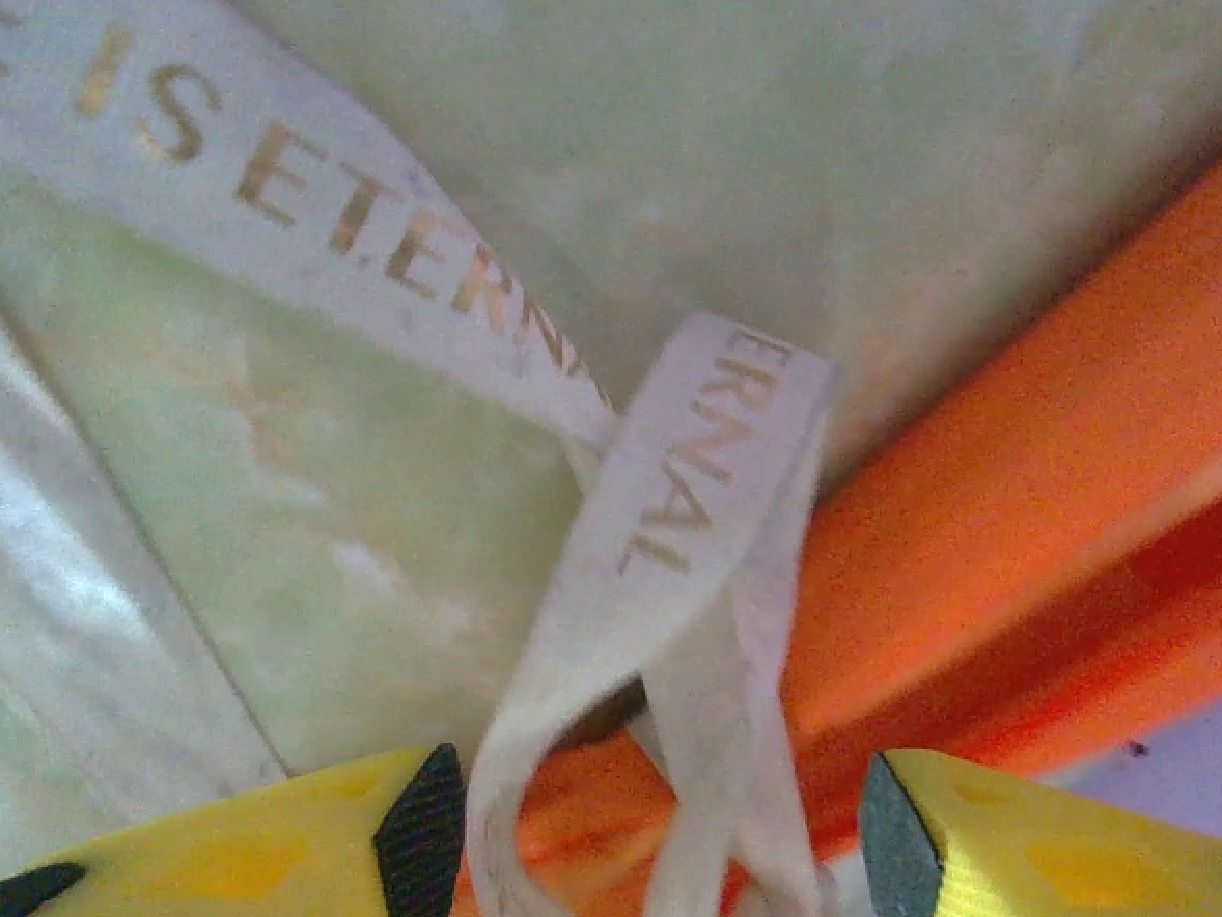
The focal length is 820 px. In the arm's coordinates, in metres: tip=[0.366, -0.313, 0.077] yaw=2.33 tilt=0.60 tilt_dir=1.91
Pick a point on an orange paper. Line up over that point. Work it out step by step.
Orange paper: pixel (1069, 463)
Where the gripper would land: (476, 460)
Gap right in the picture ≈ 0.103 m
Gap up in the picture ≈ -0.016 m
Picture right, in the arm's axes = (cos(yaw), sin(yaw)) = (cos(2.33), sin(2.33)) = (-0.688, 0.725)
Picture up, in the arm's axes = (-sin(yaw), cos(yaw)) = (-0.725, -0.688)
Move = gap right × picture right + gap up × picture up = 0.103 × (-0.688, 0.725) + (-0.016) × (-0.725, -0.688) = (-0.059, 0.086) m
New position = tip + move = (0.366, -0.313) + (-0.059, 0.086) = (0.307, -0.227) m
Distance to move = √((-0.059)² + 0.086²) = 0.104 m
Lined up before moving (within 0.02 m)? 0.104 ≥ 0.02, so no
